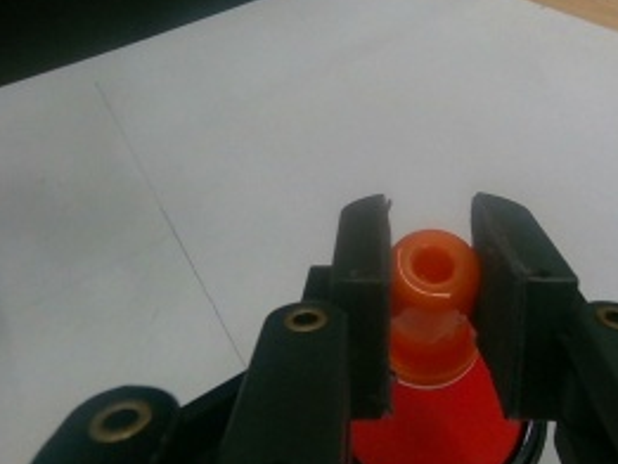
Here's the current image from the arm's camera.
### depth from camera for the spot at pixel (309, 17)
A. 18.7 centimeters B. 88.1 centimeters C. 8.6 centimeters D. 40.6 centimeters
D

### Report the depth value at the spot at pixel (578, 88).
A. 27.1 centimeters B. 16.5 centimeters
A

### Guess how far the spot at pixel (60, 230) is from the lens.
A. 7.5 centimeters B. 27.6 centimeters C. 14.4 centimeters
B

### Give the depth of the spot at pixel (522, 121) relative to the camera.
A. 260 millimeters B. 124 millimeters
A

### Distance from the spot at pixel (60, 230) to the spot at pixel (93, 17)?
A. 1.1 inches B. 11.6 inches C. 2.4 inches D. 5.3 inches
B

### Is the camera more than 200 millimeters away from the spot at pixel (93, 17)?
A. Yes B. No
A

